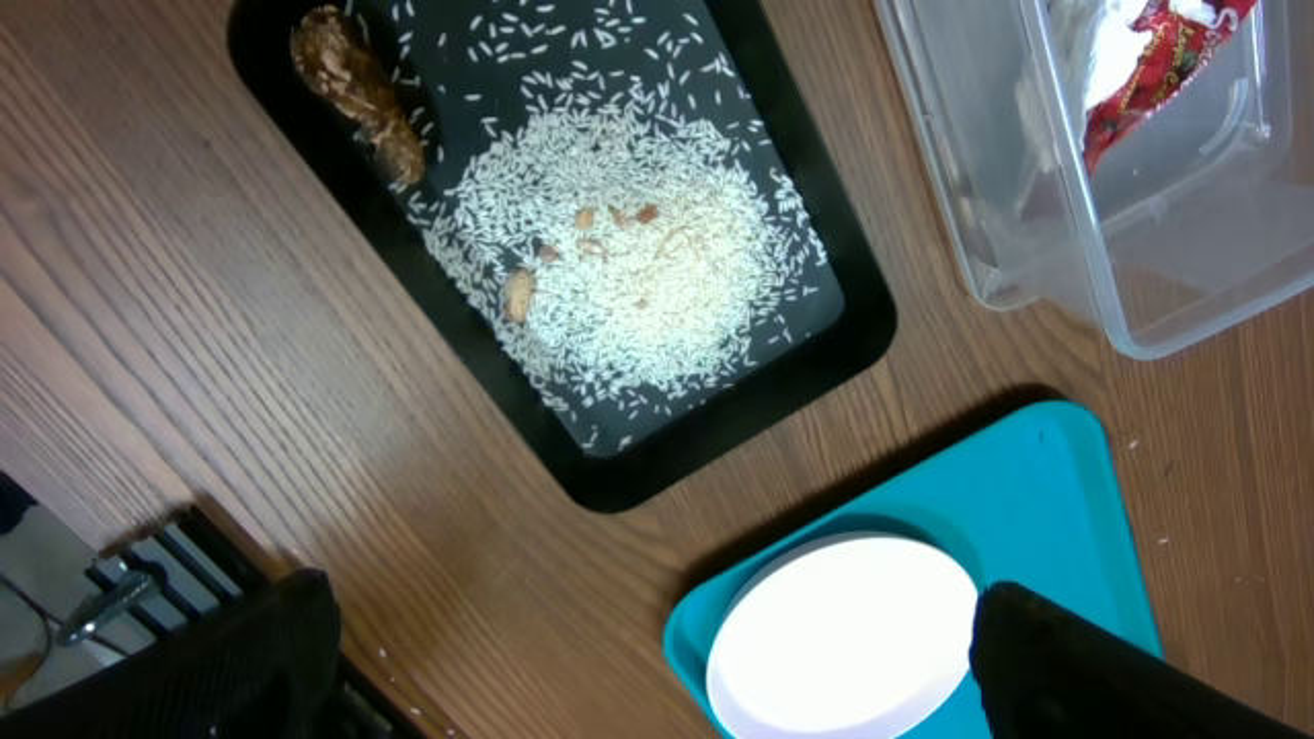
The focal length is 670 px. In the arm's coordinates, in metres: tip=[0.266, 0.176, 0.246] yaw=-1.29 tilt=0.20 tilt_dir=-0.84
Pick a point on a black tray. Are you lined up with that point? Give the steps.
Black tray: pixel (612, 483)
Where the gripper would land: (567, 257)
Gap right in the picture ≈ 0.020 m
Gap up in the picture ≈ -0.126 m
Picture right, in the arm's axes = (cos(yaw), sin(yaw)) = (cos(-1.29), sin(-1.29)) = (0.277, -0.961)
Picture up, in the arm's axes = (-sin(yaw), cos(yaw)) = (0.961, 0.277)
Move = gap right * picture right + gap up * picture up = 0.020 * (0.277, -0.961) + (-0.126) * (0.961, 0.277) = (-0.116, -0.054) m
Goal = tip + move = (0.266, 0.176) + (-0.116, -0.054) = (0.150, 0.122) m
Length of the move = sqrt((-0.116)^2 + (-0.054)^2) = 0.128 m
Lined up (within 0.02 m)? 0.128 >= 0.02, so no
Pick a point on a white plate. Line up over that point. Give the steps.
White plate: pixel (842, 645)
Where the gripper would land: (567, 257)
Gap right in the picture ≈ 0.174 m
Gap up in the picture ≈ -0.269 m
Picture right, in the arm's axes = (cos(yaw), sin(yaw)) = (cos(-1.29), sin(-1.29)) = (0.277, -0.961)
Picture up, in the arm's axes = (-sin(yaw), cos(yaw)) = (0.961, 0.277)
Move = gap right * picture right + gap up * picture up = 0.174 * (0.277, -0.961) + (-0.269) * (0.961, 0.277) = (-0.210, -0.242) m
Goal = tip + move = (0.266, 0.176) + (-0.210, -0.242) = (0.056, -0.066) m
Length of the move = sqrt((-0.210)^2 + (-0.242)^2) = 0.320 m
Lined up before the move (within 0.02 m)? 0.320 >= 0.02, so no
